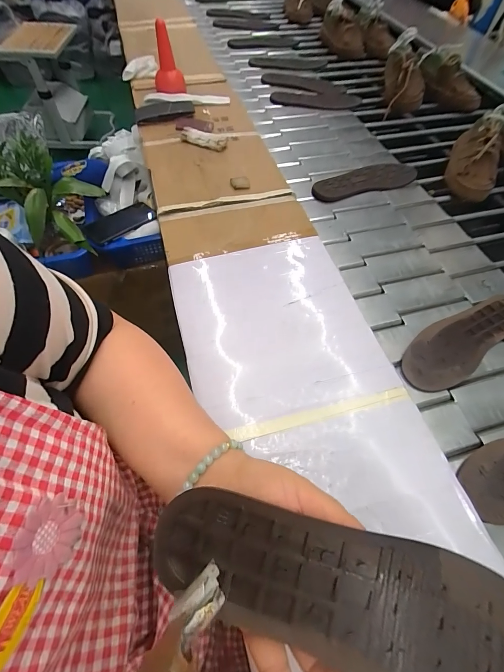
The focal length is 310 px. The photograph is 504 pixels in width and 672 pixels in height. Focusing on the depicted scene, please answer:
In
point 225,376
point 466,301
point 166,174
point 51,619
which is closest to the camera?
point 51,619

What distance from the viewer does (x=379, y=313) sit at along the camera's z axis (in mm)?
495

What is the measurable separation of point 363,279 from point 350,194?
9.02 inches

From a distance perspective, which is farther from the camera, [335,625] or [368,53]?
[368,53]

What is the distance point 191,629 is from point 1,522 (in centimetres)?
10.6

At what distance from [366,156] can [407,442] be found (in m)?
0.68

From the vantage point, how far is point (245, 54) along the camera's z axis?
1048mm

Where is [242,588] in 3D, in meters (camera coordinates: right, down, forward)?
(-0.005, 0.146, 0.180)

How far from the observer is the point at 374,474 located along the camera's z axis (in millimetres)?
324

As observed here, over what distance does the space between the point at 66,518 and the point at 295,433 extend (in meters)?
0.23

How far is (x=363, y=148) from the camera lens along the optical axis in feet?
2.51

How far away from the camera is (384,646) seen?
6.54 inches

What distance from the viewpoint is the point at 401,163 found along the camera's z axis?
723 millimetres

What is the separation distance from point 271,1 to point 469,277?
5.336ft

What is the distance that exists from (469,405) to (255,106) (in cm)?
88.7

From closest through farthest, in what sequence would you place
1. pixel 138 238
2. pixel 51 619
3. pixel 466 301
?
pixel 51 619, pixel 466 301, pixel 138 238

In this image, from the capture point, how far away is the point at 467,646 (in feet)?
0.54

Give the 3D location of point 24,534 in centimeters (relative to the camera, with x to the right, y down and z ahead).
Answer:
(-11.0, 9.7, 15.2)

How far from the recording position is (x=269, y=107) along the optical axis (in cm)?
85.5

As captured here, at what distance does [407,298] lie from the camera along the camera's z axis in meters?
0.51

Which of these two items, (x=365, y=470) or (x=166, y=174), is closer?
(x=365, y=470)

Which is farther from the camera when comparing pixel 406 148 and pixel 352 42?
pixel 352 42

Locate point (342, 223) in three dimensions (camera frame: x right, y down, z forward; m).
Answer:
(0.173, -0.215, 0.598)
